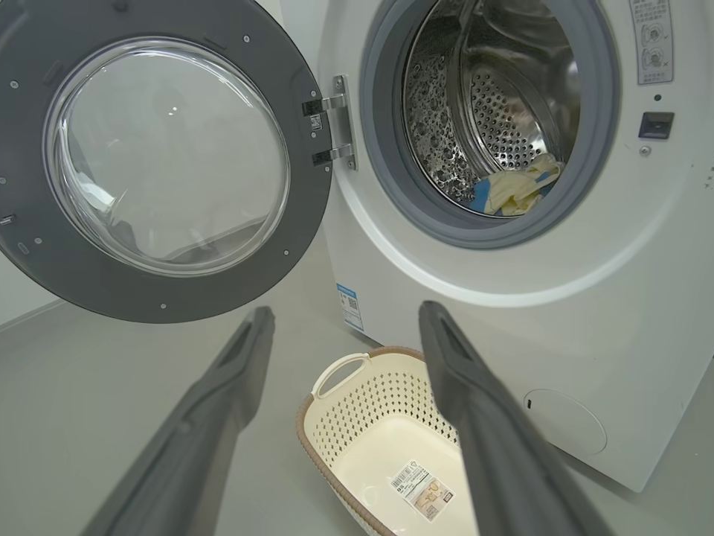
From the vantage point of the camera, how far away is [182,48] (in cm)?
39.9

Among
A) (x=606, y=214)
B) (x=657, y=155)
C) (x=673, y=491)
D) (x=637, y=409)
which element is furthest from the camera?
(x=673, y=491)

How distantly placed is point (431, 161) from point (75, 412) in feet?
2.846

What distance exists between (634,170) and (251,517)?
628 millimetres

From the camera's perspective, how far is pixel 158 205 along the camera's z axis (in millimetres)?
442

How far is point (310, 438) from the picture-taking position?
0.505 meters

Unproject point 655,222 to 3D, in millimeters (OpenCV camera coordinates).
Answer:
(255, -39, 315)

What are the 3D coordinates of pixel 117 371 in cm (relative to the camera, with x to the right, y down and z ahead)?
(-55.4, 24.0, 82.6)

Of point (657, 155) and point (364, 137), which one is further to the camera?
point (364, 137)

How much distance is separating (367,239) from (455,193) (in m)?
0.170

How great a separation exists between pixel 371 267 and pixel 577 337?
340 mm

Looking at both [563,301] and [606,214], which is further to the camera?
[563,301]

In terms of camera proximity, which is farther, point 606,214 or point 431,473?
point 431,473

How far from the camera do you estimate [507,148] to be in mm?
650

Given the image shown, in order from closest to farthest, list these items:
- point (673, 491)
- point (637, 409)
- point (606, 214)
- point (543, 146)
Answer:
point (606, 214) → point (637, 409) → point (673, 491) → point (543, 146)

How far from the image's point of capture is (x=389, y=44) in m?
0.459

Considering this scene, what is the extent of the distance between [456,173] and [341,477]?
1.723 ft

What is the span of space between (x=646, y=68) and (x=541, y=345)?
308 mm

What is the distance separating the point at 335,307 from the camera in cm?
94.4

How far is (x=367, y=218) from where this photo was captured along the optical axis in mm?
620

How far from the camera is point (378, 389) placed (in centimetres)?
60.1

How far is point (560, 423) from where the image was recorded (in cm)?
49.5

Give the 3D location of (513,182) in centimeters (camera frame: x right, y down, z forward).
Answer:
(25.2, -13.8, 59.9)
